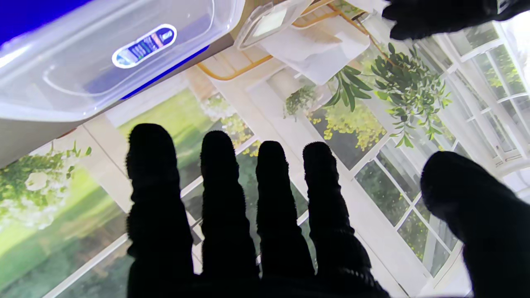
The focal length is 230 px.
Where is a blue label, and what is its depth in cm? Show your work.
Location: (131, 54)
Edge pixels: (114, 64), (176, 29)
Apparent size = √((176 - 114)² + (64 - 29)²) = 71 px
True size ≈ 5.7 cm
Depth = focal length × true size / apparent size = 230 × 5.7 / 71 = 18.5 cm
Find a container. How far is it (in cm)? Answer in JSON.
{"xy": [83, 60], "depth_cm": 15.2}
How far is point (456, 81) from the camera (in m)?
0.81
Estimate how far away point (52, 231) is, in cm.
40.8
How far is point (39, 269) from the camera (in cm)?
39.6
